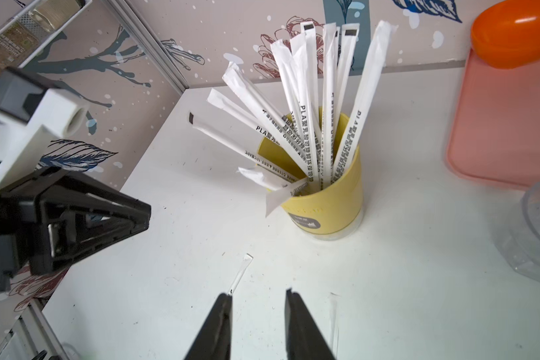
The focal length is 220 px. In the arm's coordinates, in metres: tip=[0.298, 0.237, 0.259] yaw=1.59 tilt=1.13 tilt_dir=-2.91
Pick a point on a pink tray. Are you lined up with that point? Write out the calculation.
Pink tray: at (506, 142)
Where the gripper would land, going straight down: (334, 333)
Error right in the picture ≈ 0.265 m
Error up in the picture ≈ 0.199 m
Picture right, in the arm's axes = (cos(yaw), sin(yaw)) = (cos(1.59), sin(1.59)) = (-0.019, 1.000)
Picture up, in the arm's axes = (-sin(yaw), cos(yaw)) = (-1.000, -0.019)
Move = error right × picture right + error up × picture up = 0.265 × (-0.019, 1.000) + 0.199 × (-1.000, -0.019) = (-0.204, 0.261) m
Goal = tip + move = (0.298, 0.237) + (-0.204, 0.261) = (0.094, 0.498) m
Length of the move = √((-0.204)² + 0.261²) = 0.331 m
Lined up (within 0.02 m)? 0.331 ≥ 0.02, so no
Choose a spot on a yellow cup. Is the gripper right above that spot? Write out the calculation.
Yellow cup: at (326, 212)
Where the gripper would land, going straight down: (334, 333)
Error right in the picture ≈ 0.024 m, after correcting for the viewing angle (in raw pixels, the point is left of the landing spot)
Error up in the picture ≈ 0.099 m
Picture right, in the arm's axes = (cos(yaw), sin(yaw)) = (cos(1.59), sin(1.59)) = (-0.019, 1.000)
Picture up, in the arm's axes = (-sin(yaw), cos(yaw)) = (-1.000, -0.019)
Move = error right × picture right + error up × picture up = 0.024 × (-0.019, 1.000) + 0.099 × (-1.000, -0.019) = (-0.099, 0.022) m
Goal = tip + move = (0.298, 0.237) + (-0.099, 0.022) = (0.199, 0.259) m
Length of the move = √((-0.099)² + 0.022²) = 0.101 m
Lined up (within 0.02 m)? 0.101 ≥ 0.02, so no
